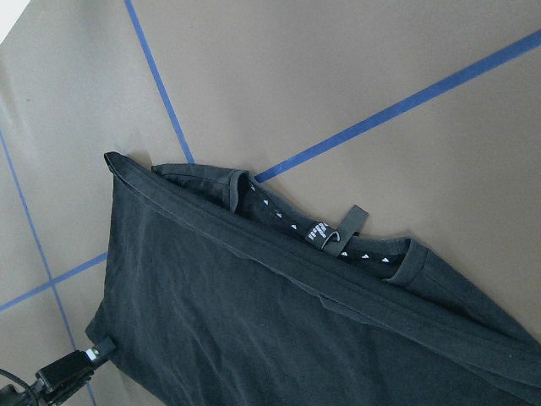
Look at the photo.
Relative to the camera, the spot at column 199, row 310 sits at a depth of 478 mm.
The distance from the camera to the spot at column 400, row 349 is 355 mm.
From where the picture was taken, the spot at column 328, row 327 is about 385 mm away.
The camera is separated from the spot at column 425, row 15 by 310 mm.
